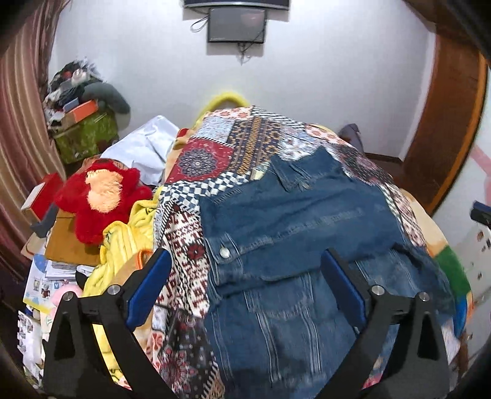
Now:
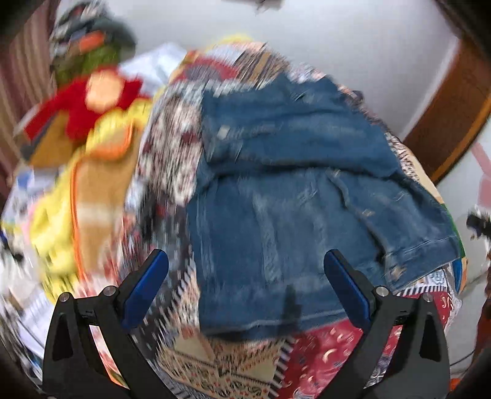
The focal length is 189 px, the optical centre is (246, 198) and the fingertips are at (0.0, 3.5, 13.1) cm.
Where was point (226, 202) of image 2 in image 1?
[236, 318]
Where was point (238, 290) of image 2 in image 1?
[252, 392]
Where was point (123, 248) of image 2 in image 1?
[158, 357]
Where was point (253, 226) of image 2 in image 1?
[260, 339]
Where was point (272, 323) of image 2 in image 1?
out of view
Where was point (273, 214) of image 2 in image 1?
[275, 329]
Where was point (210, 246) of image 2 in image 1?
[228, 357]
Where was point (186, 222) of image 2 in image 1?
[205, 333]
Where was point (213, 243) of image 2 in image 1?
[229, 355]
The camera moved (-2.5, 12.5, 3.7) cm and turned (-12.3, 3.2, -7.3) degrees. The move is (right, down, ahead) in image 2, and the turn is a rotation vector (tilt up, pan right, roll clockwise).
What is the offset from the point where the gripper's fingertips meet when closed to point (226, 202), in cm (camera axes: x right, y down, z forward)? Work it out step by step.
Same point in image 1: (236, 318)
Lens distortion: too large to triangulate
Depth ≈ 25.8 cm
Right of the camera = (x − centre x) × depth / focal length = (226 − 246) × 25.8 / 189 = -2.7 cm
Down from the camera = (y − centre y) × depth / focal length = (202 − 198) × 25.8 / 189 = 0.5 cm
From the fingertips = (right, down, depth) − fingertips = (-2.7, 0.5, 25.8) − (0.0, 3.5, 13.1) = (-2.7, -3.0, 12.7) cm
Between the fingers? no
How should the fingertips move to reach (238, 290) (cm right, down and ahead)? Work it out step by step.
Same point in image 1: (252, 392)
Lens distortion: too large to triangulate
Depth ≈ 16.2 cm
Right of the camera ≈ -0.7 cm
Down from the camera ≈ 8.7 cm
From the fingertips = (right, down, depth) − fingertips = (-0.7, 8.7, 16.2) − (0.0, 3.5, 13.1) = (-0.7, 5.2, 3.1) cm
Between the fingers? no
